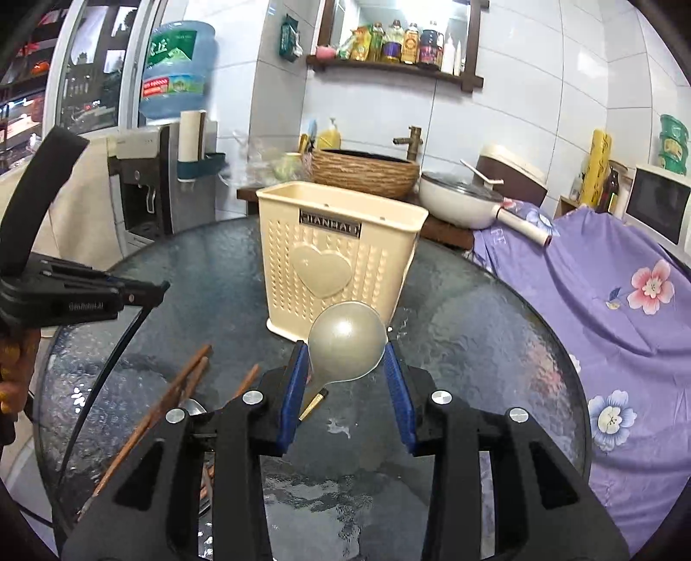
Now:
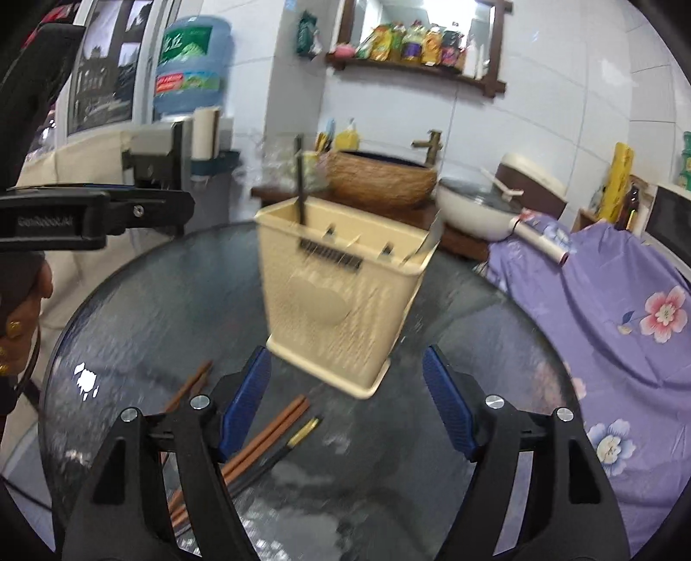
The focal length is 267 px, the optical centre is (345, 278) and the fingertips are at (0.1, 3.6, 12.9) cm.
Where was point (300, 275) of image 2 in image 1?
[300, 247]
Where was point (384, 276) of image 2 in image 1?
[382, 239]
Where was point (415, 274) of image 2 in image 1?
[413, 231]
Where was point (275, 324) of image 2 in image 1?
[274, 302]
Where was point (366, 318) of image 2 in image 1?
[366, 282]
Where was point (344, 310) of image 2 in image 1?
[345, 277]
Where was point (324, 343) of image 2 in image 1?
[323, 314]
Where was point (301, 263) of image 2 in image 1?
[301, 235]
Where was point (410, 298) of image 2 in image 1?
[408, 260]
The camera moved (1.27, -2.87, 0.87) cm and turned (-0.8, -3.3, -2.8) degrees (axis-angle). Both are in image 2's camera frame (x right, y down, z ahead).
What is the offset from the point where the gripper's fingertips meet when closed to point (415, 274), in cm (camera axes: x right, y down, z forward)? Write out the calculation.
In image 1: (413, 231)
Lens distortion: small
With the camera's turn undone = (413, 231) rotated by (0.8, 3.3, 2.8) degrees = (432, 230)
Disparity in y = 230 - 274 = -44 px
Pixels from centre = 230 - 278 = -48 px
Depth = (focal length × move down - pixels from centre × move ahead) / disparity = (267 × (-2.87) - (-48) × 0.87) / (-44) = (-766.29 - (-41.76)) / (-44) = -724.53 / (-44) = 16.5 cm
Right of the camera ≈ 4.5 cm
Down from the camera ≈ -0.3 cm
From the fingertips = (right, down, depth) - fingertips = (4.5, -0.3, 16.5) - (0.1, 3.6, 12.9) = (4.4, -3.9, 3.6) cm
If I closed now, would that point be between the fingertips? no
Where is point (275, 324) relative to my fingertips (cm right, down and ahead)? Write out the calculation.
In image 1: (274, 302)
Lens distortion: small
With the camera's turn undone = (274, 302) rotated by (0.8, 3.3, 2.8) degrees = (289, 295)
Disparity in y = 295 - 324 = -29 px
Pixels from centre = 295 - 278 = 17 px
Depth = (focal length × move down - pixels from centre × move ahead) / disparity = (267 × (-2.87) - 17 × 0.87) / (-29) = (-766.29 - 14.79) / (-29) = -781.08 / (-29) = 26.9 cm
Right of the camera ≈ -7.3 cm
Down from the camera ≈ 4.9 cm
From the fingertips = (right, down, depth) - fingertips = (-7.3, 4.9, 26.9) - (0.1, 3.6, 12.9) = (-7.4, 1.3, 14.0) cm
If I closed now, would that point be between the fingertips? no
